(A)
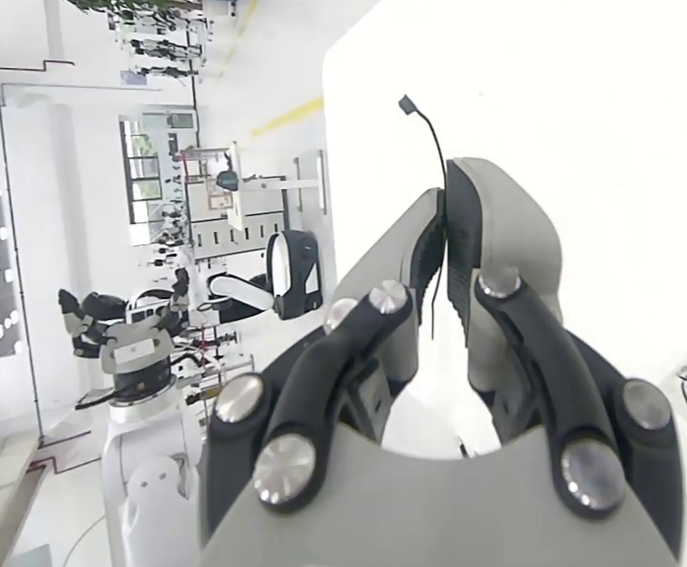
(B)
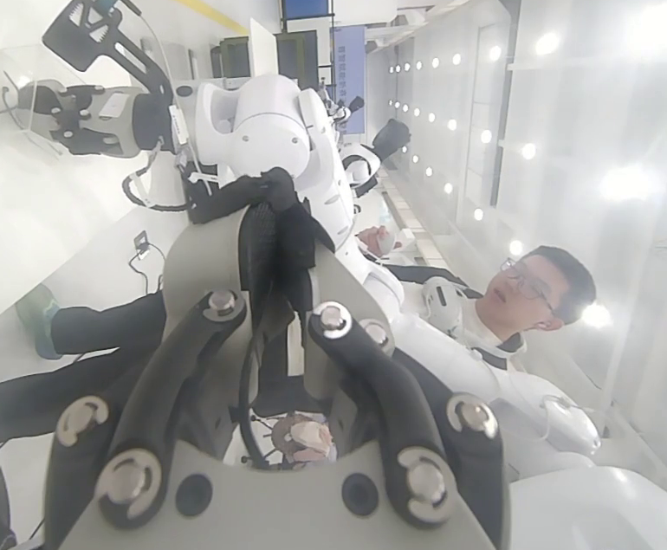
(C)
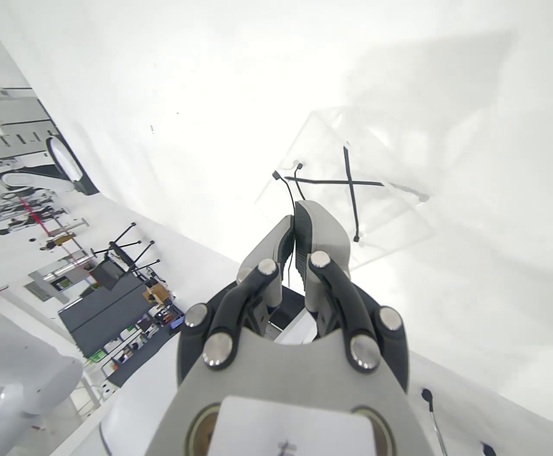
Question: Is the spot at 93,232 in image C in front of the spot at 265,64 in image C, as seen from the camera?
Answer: no

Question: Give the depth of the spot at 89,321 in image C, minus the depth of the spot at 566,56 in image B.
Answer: -41.5 in

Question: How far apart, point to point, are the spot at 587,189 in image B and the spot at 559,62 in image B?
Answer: around 65.8 in

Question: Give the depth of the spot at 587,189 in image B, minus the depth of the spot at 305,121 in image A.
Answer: 63.6 in

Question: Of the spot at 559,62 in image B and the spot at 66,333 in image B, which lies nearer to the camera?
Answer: the spot at 66,333 in image B

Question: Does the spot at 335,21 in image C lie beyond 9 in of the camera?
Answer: no

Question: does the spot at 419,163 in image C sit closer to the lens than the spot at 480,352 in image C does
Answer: yes

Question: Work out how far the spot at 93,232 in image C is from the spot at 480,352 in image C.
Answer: around 237.0 in

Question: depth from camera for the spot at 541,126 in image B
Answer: around 208.9 in

